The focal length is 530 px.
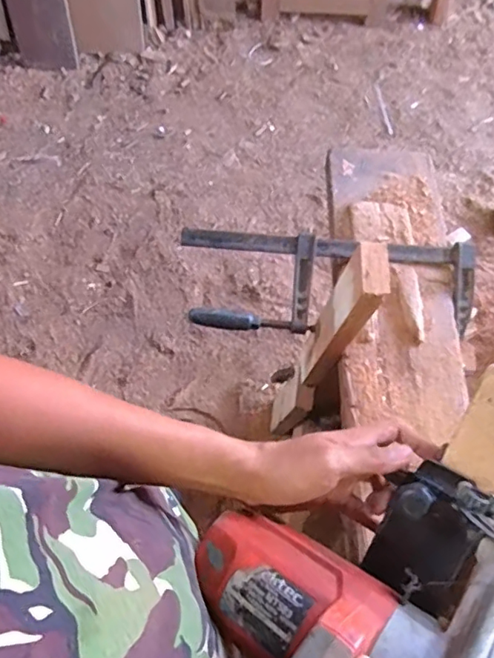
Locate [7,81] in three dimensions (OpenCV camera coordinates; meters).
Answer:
(-0.833, -0.861, 1.842)

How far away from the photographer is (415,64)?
1.950 m

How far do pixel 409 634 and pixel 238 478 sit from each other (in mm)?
157

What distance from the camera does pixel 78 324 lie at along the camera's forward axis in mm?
1540

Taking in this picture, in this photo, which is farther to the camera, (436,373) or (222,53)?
(222,53)

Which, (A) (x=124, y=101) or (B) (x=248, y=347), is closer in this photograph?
(B) (x=248, y=347)

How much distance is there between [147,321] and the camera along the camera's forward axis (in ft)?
5.094

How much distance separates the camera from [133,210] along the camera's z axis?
168.7 cm

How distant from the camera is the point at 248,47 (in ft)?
6.414

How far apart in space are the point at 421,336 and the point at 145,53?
1.594 meters

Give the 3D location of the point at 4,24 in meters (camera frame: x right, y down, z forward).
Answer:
(-0.858, -1.081, 1.875)

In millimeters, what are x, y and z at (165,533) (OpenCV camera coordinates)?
(-61, 151, 392)

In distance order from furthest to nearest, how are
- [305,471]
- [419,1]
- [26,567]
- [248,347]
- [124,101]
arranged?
[419,1] > [124,101] > [248,347] > [305,471] > [26,567]

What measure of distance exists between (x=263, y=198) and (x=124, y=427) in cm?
142.1

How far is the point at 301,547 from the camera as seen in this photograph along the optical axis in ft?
1.295

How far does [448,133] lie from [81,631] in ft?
6.439

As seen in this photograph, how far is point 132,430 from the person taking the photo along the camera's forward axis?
0.412 meters

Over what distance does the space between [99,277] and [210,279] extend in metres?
0.334

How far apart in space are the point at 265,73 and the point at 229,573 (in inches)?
74.43

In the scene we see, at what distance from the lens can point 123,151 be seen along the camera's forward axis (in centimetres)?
178.0

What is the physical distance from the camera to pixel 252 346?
1.523 m

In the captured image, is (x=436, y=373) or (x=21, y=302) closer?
(x=436, y=373)

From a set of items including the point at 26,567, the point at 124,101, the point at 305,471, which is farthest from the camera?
the point at 124,101
